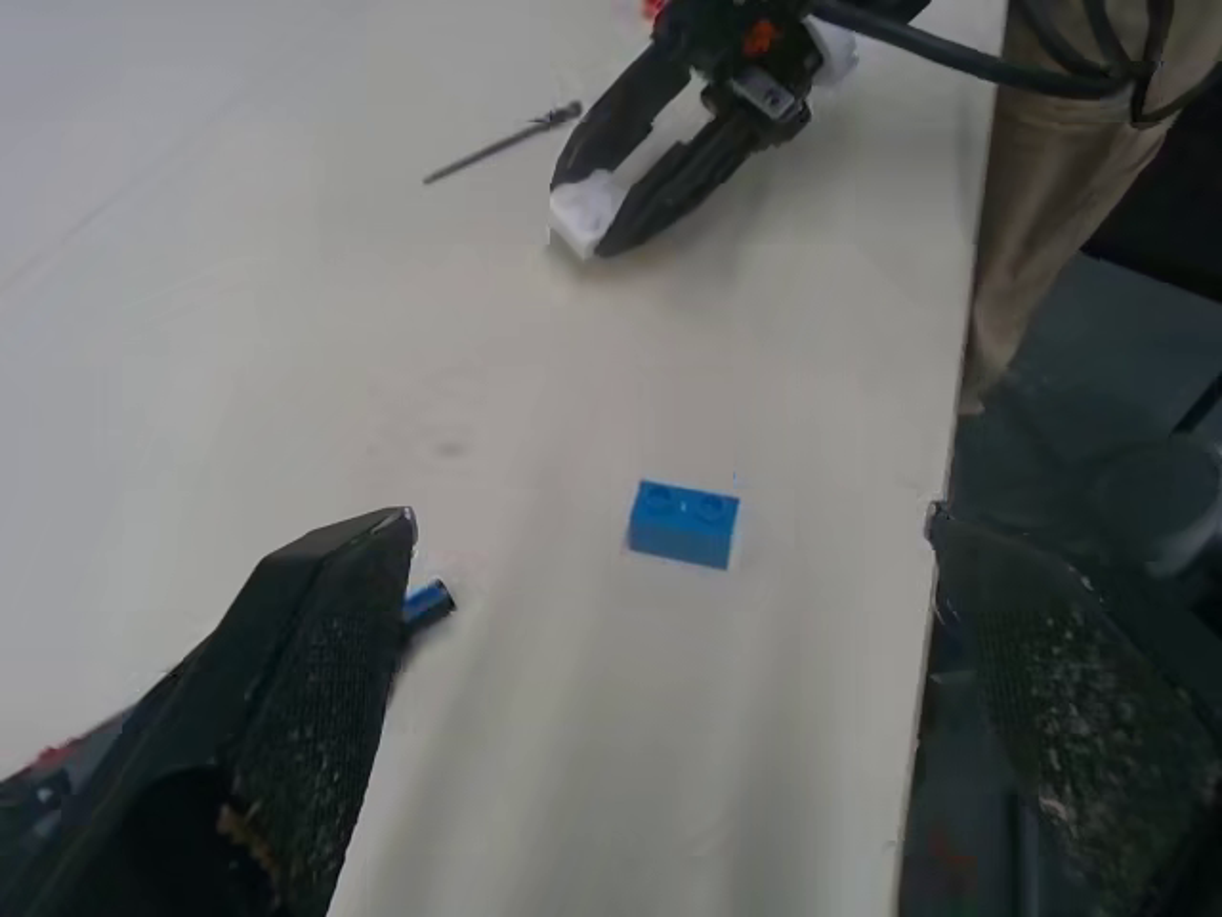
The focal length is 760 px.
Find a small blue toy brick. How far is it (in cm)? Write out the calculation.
Position in the image: (676, 524)
Edges: (631, 513), (732, 534)
Size in pixels = √((732 − 631)² + (534 − 513)²) = 103 px
Real size ≈ 3.1 cm
Distance = focal length × real size / size in pixels = 760 × 3.1 / 103 = 22.9 cm
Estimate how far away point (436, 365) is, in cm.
29.6
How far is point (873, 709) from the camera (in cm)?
21.1
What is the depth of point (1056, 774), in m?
0.074
